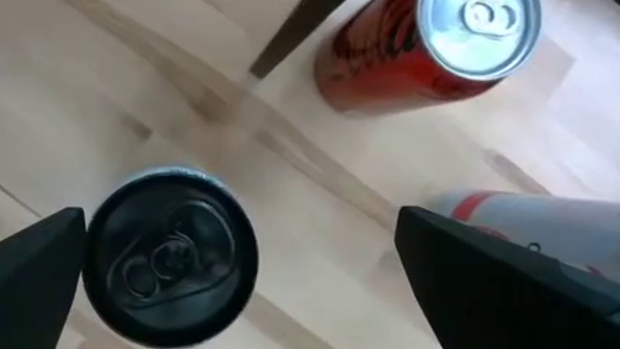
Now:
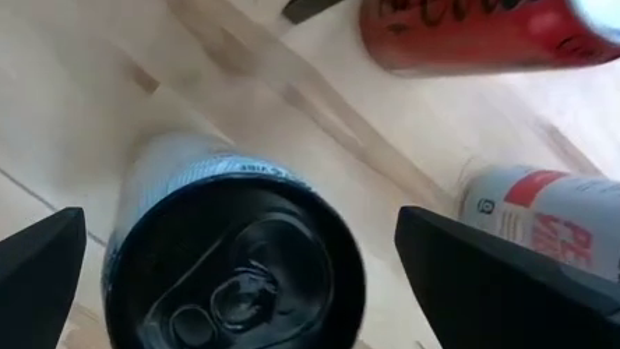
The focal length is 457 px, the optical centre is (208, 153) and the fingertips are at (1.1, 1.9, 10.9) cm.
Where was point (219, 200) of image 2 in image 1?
[155, 191]
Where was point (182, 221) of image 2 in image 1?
[130, 206]
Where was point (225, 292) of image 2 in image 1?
[160, 253]
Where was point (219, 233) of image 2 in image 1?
[155, 214]
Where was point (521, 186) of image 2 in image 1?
[463, 204]
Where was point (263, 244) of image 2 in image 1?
[185, 221]
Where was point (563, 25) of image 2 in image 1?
[429, 69]
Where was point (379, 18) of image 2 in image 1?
[325, 71]
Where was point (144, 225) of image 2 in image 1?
[104, 209]
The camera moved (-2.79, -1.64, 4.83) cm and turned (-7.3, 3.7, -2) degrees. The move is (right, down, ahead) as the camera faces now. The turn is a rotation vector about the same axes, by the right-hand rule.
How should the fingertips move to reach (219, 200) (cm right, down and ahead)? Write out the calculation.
In image 1: (155, 191)
Lens distortion: small
With the camera's turn undone = (155, 191) rotated by (7.3, -3.7, 2) degrees = (125, 130)
Disparity in x = 125 - 219 = -94 px
Pixels from centre = 125 - 208 = -83 px
Depth = (focal length · move right - pixels from centre · move ahead) / disparity = (457 · (-2.79) - (-83) · 4.83) / (-94) = (-1275.03 - (-400.89)) / (-94) = -874.14 / (-94) = 9.3 cm
Right of the camera = (x - centre x) · depth / focal length = (219 - 208) · 9.3 / 457 = 0.2 cm
Down from the camera = (y - centre y) · depth / focal length = (200 - 153) · 9.3 / 457 = 1.0 cm
Offset = (right, down, depth) - fingertips = (0.2, 1.0, 9.3) - (1.1, 1.9, 10.9) = (-0.9, -0.9, -1.6) cm
Between the fingers? maybe
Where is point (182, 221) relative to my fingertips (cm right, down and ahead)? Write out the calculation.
In image 1: (130, 206)
Lens distortion: small
With the camera's turn undone = (130, 206) rotated by (7.3, -3.7, 2) degrees = (99, 145)
Disparity in x = 99 - 182 = -83 px
Pixels from centre = 99 - 208 = -109 px
Depth = (focal length · move right - pixels from centre · move ahead) / disparity = (457 · (-2.79) - (-109) · 4.83) / (-83) = (-1275.03 - (-526.47)) / (-83) = -748.56 / (-83) = 9.0 cm
Right of the camera = (x - centre x) · depth / focal length = (182 - 208) · 9.0 / 457 = -0.5 cm
Down from the camera = (y - centre y) · depth / focal length = (221 - 153) · 9.0 / 457 = 1.3 cm
Offset = (right, down, depth) - fingertips = (-0.5, 1.3, 9.0) - (1.1, 1.9, 10.9) = (-1.6, -0.6, -1.9) cm
Between the fingers? maybe
